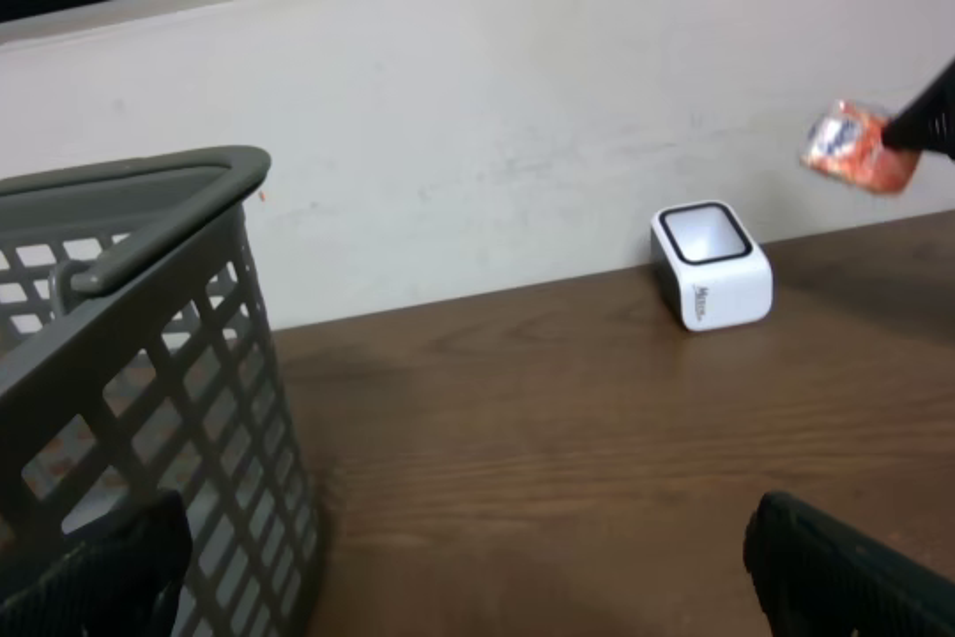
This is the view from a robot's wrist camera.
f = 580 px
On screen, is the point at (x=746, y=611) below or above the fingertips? below
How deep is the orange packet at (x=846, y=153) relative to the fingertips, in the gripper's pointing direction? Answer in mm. 352
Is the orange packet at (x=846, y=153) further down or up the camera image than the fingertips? up
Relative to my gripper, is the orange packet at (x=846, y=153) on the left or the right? right
